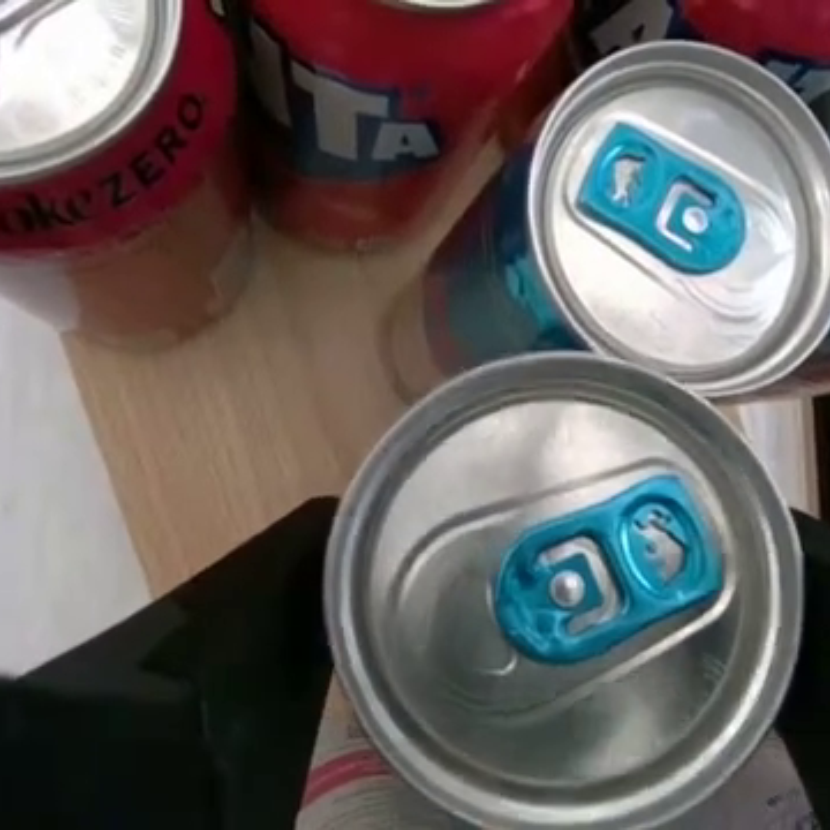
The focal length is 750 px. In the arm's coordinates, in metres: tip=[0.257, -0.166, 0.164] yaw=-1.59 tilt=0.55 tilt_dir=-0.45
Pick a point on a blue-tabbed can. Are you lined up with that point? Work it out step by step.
Blue-tabbed can: at (561, 586)
Spot straight below the gripper: (535, 545)
Error right in the picture ≈ -0.006 m, ignoring height (the point only appears right of the landing spot because of the viewpoint)
Error up in the picture ≈ -0.004 m
Picture right, in the arm's axes = (cos(yaw), sin(yaw)) = (cos(-1.59), sin(-1.59)) = (-0.019, -1.000)
Picture up, in the arm's axes = (-sin(yaw), cos(yaw)) = (1.000, -0.019)
Move = error right · picture right + error up · picture up = -0.006 · (-0.019, -1.000) + (-0.004) · (1.000, -0.019) = (-0.004, 0.006) m
Target = tip + move = (0.257, -0.166) + (-0.004, 0.006) = (0.253, -0.160) m
Distance to move = √((-0.004)² + 0.006²) = 0.007 m
Lined up (within 0.02 m)? 0.007 < 0.02, so yes
